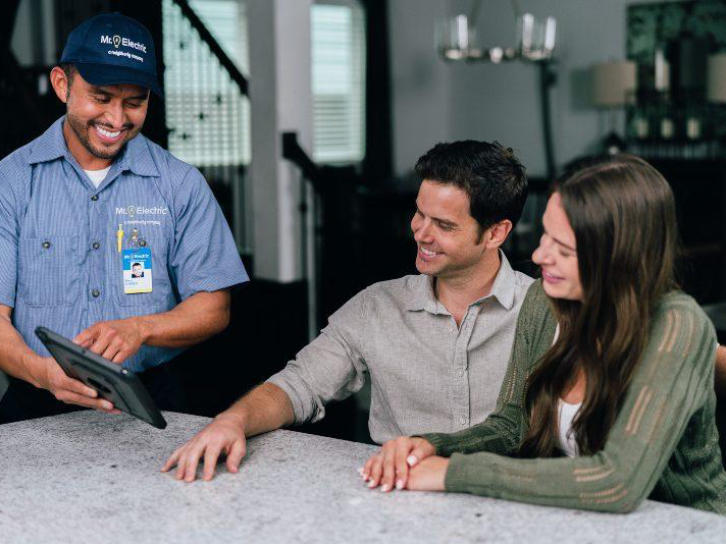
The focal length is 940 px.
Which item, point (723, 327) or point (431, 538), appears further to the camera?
point (723, 327)

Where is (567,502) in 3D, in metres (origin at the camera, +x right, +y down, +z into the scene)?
(0.33, 0.37, 1.53)

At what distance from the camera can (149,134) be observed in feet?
12.7

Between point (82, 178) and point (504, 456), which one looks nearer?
point (504, 456)

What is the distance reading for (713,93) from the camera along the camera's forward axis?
6.42 metres

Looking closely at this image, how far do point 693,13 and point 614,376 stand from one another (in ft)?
21.0

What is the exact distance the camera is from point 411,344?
2.25m

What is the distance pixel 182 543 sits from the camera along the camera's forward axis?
1.42m

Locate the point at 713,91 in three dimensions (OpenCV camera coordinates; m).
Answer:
(2.37, -1.23, 6.41)

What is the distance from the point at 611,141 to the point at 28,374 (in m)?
6.23

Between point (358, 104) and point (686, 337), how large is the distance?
26.7ft

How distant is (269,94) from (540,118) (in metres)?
3.95

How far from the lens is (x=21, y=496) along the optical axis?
63.5 inches

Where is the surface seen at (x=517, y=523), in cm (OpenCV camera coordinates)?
(24, 40, 148)

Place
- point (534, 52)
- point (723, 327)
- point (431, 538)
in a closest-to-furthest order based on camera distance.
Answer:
point (431, 538) → point (723, 327) → point (534, 52)

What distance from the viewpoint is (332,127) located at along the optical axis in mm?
9340

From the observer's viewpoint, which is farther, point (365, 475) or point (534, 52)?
point (534, 52)

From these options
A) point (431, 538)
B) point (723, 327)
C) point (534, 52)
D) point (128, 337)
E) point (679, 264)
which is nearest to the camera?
point (431, 538)

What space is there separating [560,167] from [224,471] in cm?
715

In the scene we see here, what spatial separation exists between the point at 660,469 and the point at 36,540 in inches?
38.9

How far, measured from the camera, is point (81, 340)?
6.32ft

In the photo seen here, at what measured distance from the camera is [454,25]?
23.7 feet

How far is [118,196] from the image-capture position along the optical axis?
2359 mm
